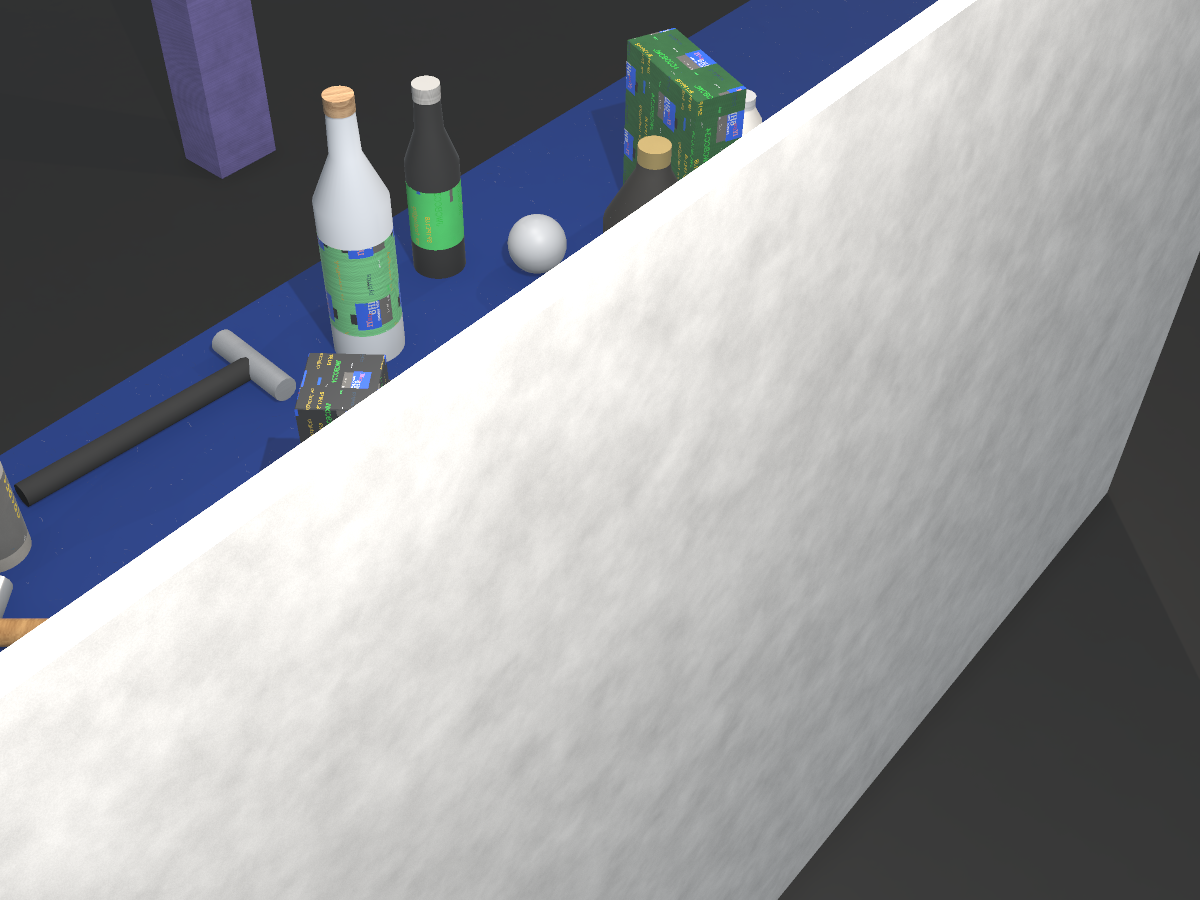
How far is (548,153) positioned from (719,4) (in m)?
2.059

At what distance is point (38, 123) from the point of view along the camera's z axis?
3.207 metres

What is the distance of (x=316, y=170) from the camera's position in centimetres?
308.9

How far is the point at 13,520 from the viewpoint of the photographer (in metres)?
1.269

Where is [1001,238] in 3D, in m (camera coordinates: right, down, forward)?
(0.369, -0.195, 1.301)

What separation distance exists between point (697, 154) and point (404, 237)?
14.49 inches

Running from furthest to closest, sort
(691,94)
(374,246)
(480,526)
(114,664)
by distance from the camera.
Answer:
(691,94) → (374,246) → (480,526) → (114,664)

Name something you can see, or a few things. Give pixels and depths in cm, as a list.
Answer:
- ball (537,243): 156.8 cm
- hammer (162,416): 140.6 cm

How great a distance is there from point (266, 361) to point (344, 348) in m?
0.082

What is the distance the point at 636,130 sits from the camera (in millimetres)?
1624

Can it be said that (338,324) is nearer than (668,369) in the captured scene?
No

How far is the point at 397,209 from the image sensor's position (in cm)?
298.8

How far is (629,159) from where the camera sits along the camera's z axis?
5.462 ft

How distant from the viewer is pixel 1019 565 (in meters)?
2.110

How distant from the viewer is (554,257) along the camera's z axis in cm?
158.1

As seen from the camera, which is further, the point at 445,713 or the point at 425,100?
the point at 425,100

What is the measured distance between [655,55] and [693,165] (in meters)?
0.130

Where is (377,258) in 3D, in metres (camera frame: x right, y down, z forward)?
(-0.222, -0.191, 1.410)
